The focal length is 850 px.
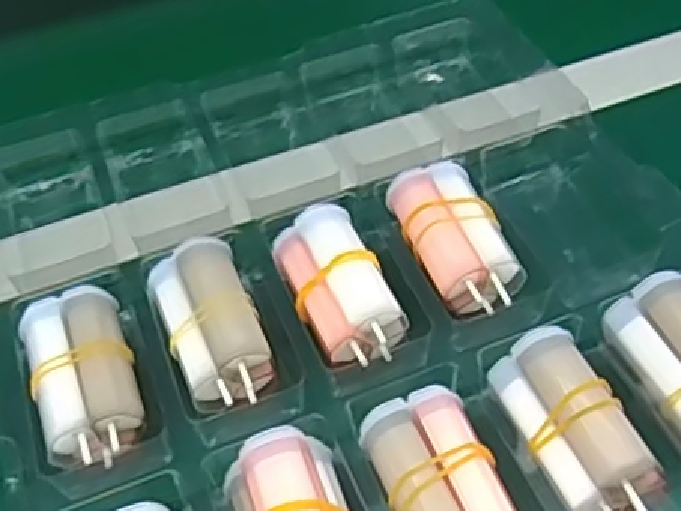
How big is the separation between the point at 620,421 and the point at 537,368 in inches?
1.32

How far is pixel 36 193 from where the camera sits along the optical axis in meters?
0.418

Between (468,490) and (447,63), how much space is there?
26.2 centimetres

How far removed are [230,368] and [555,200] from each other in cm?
17.5

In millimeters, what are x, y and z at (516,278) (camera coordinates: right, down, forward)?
(70, 9, 337)

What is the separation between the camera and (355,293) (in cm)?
32.4

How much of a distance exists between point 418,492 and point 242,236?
0.145 m

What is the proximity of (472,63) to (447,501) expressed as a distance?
266 mm

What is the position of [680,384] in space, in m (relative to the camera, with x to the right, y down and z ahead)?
(0.119, 0.045, 0.294)

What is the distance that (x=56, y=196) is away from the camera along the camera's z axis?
422 mm

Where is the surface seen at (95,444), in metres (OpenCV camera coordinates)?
(-0.086, 0.066, 0.302)

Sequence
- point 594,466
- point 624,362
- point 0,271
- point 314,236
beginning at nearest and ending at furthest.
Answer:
point 594,466 → point 624,362 → point 314,236 → point 0,271

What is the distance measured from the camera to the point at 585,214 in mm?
385

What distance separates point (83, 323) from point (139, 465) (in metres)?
0.058

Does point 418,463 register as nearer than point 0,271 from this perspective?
Yes

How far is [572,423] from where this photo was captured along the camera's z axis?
0.281 metres

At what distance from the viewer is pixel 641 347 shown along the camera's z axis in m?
0.308

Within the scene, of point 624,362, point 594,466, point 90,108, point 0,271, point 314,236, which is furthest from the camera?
point 90,108

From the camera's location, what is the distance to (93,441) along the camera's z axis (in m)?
0.302

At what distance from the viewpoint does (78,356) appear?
1.029 feet

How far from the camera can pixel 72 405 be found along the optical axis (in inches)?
11.90

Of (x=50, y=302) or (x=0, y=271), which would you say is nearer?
(x=50, y=302)

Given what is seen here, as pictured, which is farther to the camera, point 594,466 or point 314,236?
point 314,236
